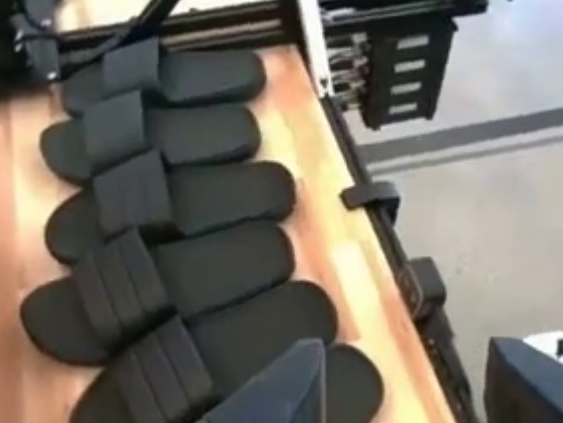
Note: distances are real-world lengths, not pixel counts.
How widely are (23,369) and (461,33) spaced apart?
79.33 inches

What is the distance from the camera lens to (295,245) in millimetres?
690

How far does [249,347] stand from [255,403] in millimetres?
522

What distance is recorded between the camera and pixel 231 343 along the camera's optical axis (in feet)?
1.95

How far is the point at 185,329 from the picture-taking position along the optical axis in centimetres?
56.0

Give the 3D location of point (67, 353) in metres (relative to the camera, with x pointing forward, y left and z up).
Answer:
(0.598, 0.191, -0.129)

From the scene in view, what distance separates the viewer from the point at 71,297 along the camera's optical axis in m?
0.63

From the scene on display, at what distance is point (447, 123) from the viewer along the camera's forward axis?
1984 millimetres

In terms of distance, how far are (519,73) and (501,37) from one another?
188mm

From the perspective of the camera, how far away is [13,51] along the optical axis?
2.686 feet

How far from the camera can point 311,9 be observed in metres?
0.82

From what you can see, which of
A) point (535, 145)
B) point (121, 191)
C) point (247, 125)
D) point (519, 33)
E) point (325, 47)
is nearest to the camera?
point (121, 191)

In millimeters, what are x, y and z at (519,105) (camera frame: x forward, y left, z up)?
(2034, -766, 340)

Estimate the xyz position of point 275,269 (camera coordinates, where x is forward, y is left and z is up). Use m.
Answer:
(0.638, 0.004, -0.058)

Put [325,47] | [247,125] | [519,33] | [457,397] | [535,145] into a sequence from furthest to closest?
[519,33] → [535,145] → [325,47] → [247,125] → [457,397]

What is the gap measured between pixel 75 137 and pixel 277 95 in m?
0.25

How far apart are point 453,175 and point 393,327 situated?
1.31m

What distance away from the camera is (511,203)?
178.4 centimetres

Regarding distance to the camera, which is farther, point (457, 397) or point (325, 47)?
point (325, 47)

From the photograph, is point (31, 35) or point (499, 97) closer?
point (31, 35)

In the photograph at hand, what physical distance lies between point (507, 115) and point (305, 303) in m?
1.60

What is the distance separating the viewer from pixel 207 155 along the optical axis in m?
0.73

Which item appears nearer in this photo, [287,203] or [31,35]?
[287,203]
